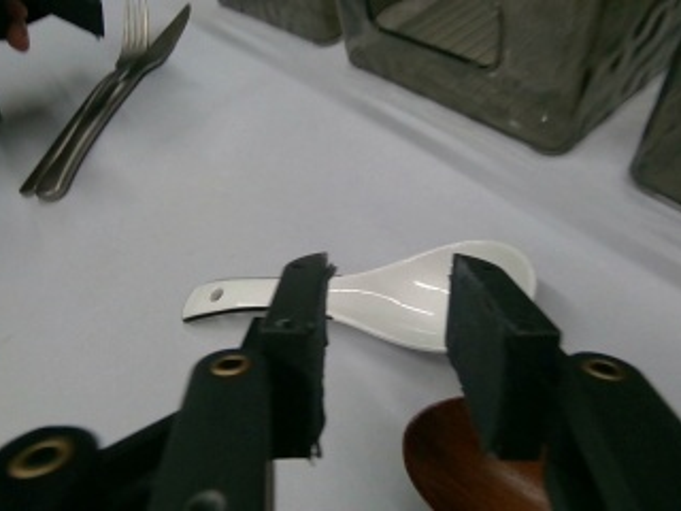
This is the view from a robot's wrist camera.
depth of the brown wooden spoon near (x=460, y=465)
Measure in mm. 124 millimeters
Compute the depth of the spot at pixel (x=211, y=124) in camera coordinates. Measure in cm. 27.7 centimeters
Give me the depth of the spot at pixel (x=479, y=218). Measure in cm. 18.9 centimeters
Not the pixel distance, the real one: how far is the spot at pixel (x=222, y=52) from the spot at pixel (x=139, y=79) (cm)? 6.3 centimeters
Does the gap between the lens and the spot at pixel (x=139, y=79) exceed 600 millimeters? nope
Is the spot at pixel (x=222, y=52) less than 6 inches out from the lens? nope
